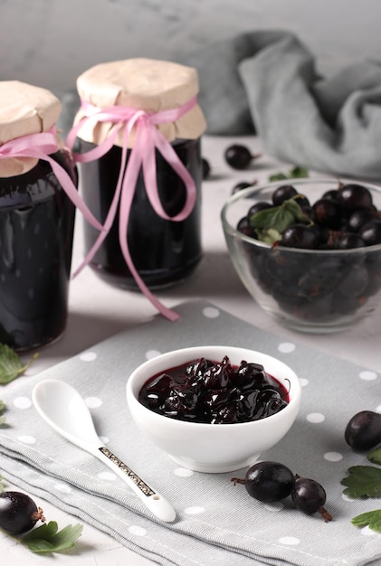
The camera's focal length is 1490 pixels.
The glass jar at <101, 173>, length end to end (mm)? 129
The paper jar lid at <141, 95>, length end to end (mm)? 67
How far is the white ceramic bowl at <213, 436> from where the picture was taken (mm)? 662
